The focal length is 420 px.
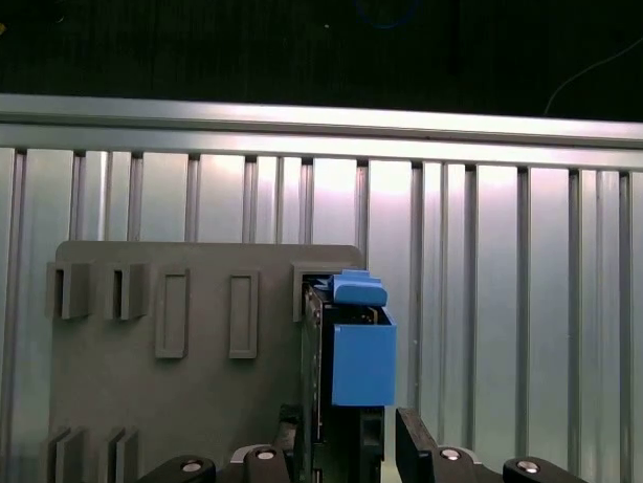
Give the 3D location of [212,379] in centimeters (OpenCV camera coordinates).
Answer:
(-7.3, 9.2, 27.5)

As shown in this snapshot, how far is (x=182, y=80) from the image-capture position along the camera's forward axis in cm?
107.7

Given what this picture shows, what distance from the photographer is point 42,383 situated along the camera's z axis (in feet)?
0.900

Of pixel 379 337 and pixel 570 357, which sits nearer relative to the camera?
pixel 379 337

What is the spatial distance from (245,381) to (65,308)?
12.1cm

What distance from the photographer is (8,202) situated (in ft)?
0.916

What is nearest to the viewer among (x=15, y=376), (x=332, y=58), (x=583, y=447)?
(x=15, y=376)

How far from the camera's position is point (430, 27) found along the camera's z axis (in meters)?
1.122

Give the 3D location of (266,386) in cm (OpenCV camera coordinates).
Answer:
(-3.7, 9.7, 27.7)

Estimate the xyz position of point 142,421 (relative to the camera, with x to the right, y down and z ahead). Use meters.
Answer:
(-0.119, 0.120, 0.272)

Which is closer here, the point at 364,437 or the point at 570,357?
the point at 364,437

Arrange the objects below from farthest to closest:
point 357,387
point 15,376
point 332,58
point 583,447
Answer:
point 332,58, point 583,447, point 15,376, point 357,387

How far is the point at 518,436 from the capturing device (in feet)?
0.969

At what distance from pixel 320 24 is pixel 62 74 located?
68.6 centimetres

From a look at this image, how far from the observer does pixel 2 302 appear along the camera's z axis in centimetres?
27.5

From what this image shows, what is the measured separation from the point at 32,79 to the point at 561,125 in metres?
1.239

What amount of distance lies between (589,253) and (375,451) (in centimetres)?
25.7

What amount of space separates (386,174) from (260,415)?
7.41 inches

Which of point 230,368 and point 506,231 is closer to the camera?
point 230,368

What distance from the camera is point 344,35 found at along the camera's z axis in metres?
1.106

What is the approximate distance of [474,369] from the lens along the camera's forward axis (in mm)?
294

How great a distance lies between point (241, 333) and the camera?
271 millimetres

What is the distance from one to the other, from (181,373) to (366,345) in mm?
192
